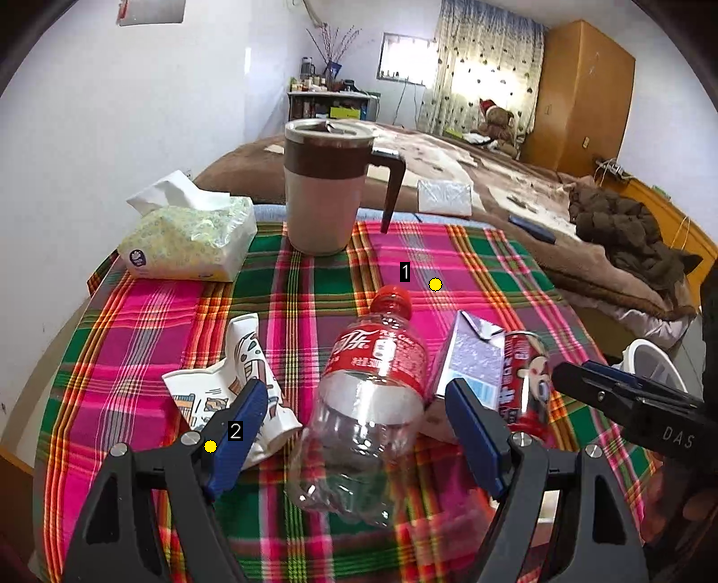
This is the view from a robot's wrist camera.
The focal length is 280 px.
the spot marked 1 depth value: 28.0 centimetres.
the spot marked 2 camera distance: 6.7 centimetres.
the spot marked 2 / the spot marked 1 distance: 25.6 centimetres.
